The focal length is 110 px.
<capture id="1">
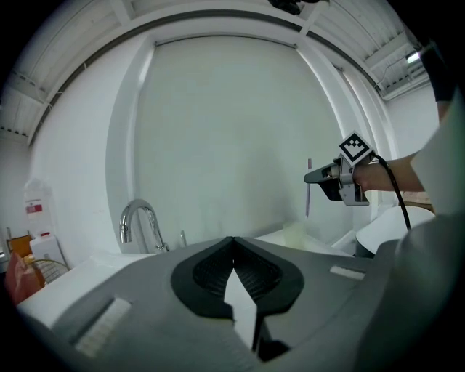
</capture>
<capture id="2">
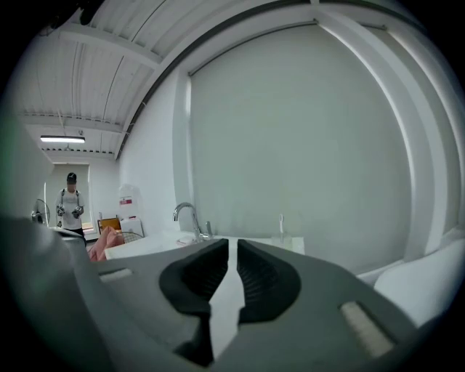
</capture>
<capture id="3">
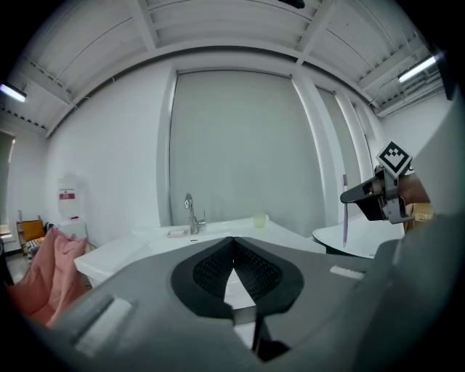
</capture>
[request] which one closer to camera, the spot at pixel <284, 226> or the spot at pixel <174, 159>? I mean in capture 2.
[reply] The spot at pixel <284, 226>.
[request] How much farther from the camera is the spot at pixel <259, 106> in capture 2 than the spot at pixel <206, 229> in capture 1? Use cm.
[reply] 11.5 cm.
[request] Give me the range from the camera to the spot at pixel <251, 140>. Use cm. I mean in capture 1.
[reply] 53.5 cm.
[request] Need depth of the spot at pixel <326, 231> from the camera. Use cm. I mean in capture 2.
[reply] 43.7 cm.
